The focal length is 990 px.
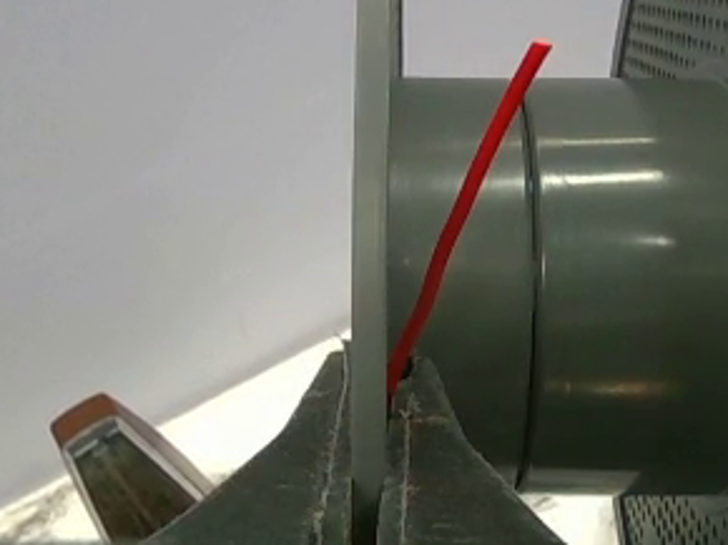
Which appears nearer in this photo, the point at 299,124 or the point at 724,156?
the point at 724,156

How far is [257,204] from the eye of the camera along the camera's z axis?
0.738 meters

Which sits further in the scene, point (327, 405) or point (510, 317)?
point (510, 317)

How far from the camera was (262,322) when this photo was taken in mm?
824

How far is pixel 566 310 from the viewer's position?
0.500ft

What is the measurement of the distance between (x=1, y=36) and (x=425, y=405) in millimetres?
520

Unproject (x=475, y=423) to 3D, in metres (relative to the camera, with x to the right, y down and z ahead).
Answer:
(0.018, 0.024, 0.158)

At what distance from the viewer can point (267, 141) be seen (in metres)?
0.702

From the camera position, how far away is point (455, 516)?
0.281ft

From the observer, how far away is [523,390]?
0.511 feet

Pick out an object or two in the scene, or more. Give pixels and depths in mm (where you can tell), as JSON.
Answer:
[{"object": "spool", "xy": [623, 277], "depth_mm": 152}, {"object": "red cable", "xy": [473, 174]}]

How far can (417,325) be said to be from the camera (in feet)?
0.469

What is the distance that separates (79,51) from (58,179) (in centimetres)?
9.3

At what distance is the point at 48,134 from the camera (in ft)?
2.046

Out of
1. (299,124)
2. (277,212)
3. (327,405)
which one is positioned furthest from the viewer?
(277,212)

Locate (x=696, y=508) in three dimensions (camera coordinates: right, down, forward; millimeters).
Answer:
(63, 44, 182)

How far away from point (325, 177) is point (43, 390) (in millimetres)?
269

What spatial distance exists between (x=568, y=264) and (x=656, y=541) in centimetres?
8.0
